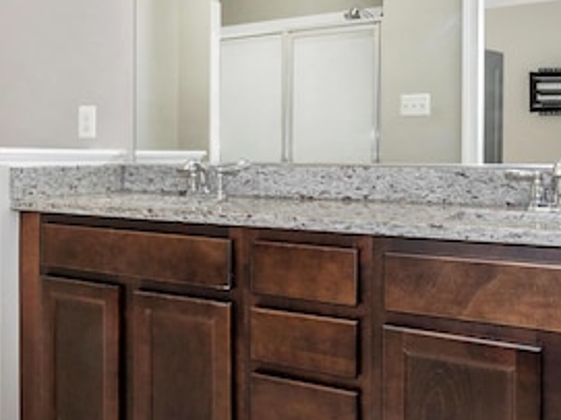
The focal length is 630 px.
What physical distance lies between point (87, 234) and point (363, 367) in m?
0.77

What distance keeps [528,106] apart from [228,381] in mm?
1053

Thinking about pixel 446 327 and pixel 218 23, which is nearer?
pixel 446 327

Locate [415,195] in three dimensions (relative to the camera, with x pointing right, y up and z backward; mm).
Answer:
(357, 46, -1889)

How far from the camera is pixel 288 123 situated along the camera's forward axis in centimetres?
205

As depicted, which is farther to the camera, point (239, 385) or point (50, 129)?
point (50, 129)

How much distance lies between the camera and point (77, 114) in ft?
7.67

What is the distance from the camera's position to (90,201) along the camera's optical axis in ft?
5.59

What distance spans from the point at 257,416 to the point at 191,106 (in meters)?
1.11

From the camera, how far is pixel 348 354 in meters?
1.38

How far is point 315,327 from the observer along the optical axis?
1410 mm

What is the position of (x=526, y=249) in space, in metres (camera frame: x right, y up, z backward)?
(0.42, -0.07, -1.25)

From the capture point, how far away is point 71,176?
1.97 m

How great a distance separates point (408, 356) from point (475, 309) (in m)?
0.16

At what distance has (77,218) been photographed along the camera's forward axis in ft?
5.48

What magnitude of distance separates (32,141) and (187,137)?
2.36ft

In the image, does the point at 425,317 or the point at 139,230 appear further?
the point at 139,230

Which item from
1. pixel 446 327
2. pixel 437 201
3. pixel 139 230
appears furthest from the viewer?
pixel 437 201

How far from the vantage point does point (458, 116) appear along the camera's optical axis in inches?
73.6

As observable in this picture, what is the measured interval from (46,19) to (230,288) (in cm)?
151

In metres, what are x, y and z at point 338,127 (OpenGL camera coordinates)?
(0.16, 0.26, -1.98)

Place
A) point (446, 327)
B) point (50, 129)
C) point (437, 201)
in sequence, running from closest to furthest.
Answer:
point (446, 327) → point (437, 201) → point (50, 129)

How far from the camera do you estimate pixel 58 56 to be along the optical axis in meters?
2.36
